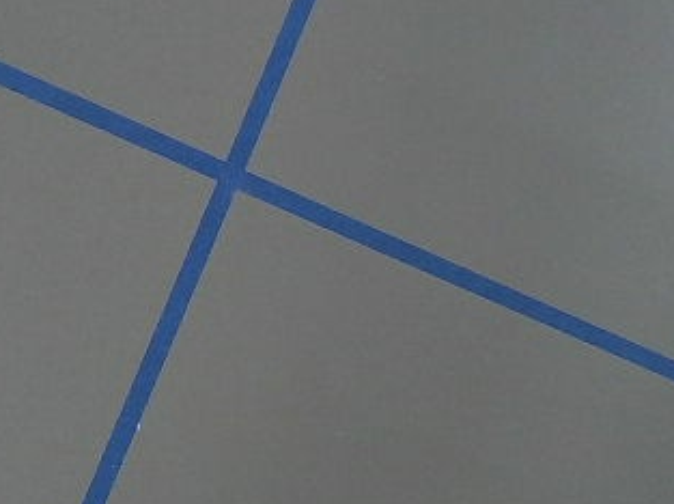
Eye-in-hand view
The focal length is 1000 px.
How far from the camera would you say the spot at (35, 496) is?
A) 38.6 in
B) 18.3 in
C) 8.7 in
B
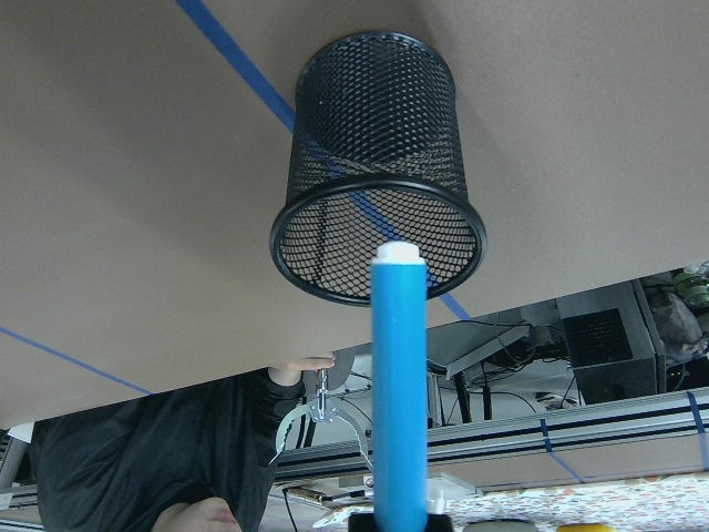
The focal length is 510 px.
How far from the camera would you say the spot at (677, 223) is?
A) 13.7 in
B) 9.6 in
A
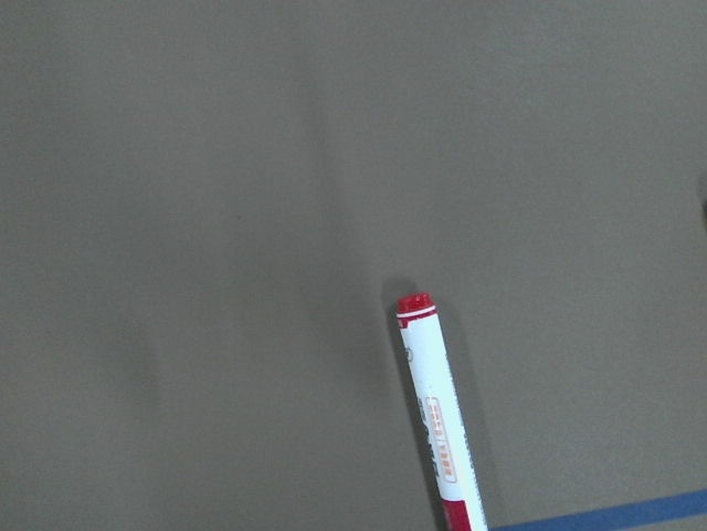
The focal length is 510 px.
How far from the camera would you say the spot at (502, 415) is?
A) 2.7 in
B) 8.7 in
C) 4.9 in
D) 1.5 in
B
